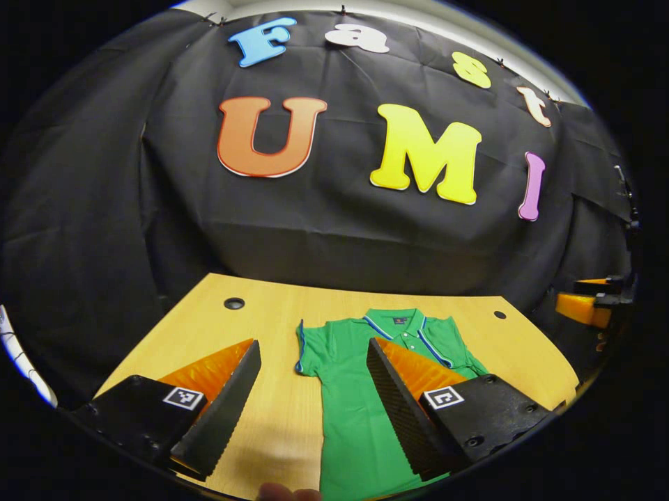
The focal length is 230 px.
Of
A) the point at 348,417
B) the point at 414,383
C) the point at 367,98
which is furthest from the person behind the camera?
the point at 367,98

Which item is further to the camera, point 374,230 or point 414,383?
point 374,230

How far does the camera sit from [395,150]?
0.522 meters

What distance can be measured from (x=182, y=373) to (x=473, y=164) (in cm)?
76.7

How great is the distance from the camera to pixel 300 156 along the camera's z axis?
1.703 ft

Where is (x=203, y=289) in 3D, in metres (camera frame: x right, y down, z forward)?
(-0.350, 0.117, 0.513)

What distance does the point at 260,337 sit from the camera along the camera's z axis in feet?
1.293

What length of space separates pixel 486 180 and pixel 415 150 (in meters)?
0.264

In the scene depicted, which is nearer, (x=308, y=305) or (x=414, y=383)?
(x=414, y=383)

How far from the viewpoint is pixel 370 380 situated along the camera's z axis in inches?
12.47

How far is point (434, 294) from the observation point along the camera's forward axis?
69.0cm

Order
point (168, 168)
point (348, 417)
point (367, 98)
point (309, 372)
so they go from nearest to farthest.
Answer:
point (348, 417), point (309, 372), point (168, 168), point (367, 98)

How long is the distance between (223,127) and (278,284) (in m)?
0.538

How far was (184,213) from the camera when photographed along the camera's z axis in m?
0.507

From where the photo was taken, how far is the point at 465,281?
676 mm

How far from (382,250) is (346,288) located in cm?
16.9

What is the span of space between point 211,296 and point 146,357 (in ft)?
0.868

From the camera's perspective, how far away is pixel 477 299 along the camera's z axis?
67.6cm

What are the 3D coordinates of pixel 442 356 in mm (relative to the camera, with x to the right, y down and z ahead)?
(233, 251, 381)

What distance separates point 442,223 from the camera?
584 millimetres

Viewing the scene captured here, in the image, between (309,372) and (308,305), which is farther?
(308,305)

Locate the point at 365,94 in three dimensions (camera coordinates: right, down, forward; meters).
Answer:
(0.098, -0.495, 0.474)

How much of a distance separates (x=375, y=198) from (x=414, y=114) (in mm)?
320
